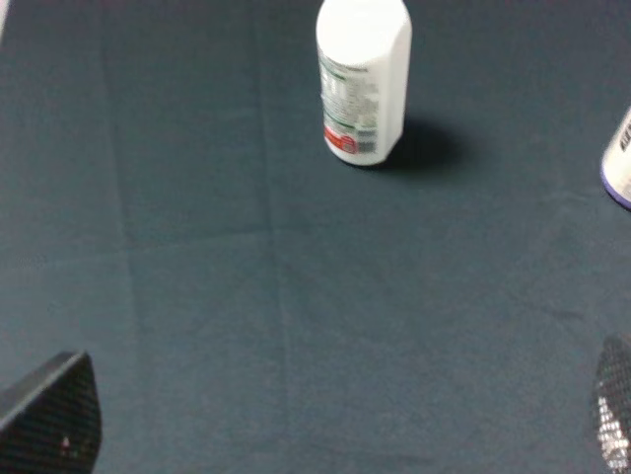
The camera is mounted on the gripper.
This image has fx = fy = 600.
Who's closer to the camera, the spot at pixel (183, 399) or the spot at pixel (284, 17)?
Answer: The spot at pixel (183, 399).
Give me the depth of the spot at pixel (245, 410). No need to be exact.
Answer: About 35 cm.
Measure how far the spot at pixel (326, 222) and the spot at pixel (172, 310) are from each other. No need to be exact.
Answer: About 12 cm.
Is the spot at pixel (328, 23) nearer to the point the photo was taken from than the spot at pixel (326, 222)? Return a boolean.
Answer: True
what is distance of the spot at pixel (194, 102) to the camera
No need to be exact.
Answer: About 46 cm.
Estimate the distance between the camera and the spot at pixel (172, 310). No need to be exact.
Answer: About 39 cm.
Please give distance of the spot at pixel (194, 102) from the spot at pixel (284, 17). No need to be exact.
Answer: About 11 cm.
